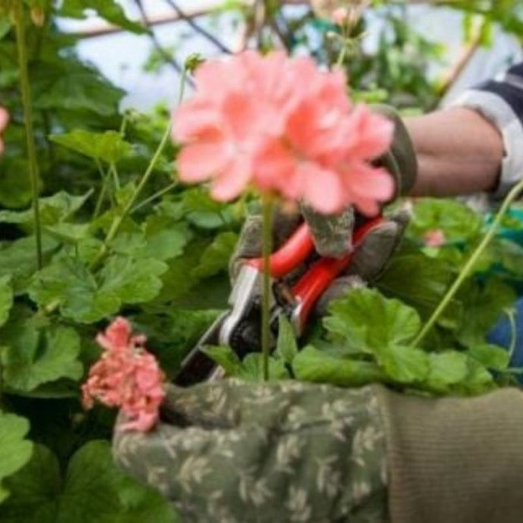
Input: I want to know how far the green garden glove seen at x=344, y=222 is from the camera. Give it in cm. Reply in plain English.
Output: 124 cm, roughly.
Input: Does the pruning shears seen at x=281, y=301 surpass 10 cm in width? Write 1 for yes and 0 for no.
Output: 0
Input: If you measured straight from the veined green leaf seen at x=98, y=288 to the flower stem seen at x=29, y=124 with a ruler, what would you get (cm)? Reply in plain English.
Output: They're about 12 cm apart.
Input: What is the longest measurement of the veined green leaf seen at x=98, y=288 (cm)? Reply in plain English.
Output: It's about 9 cm long.
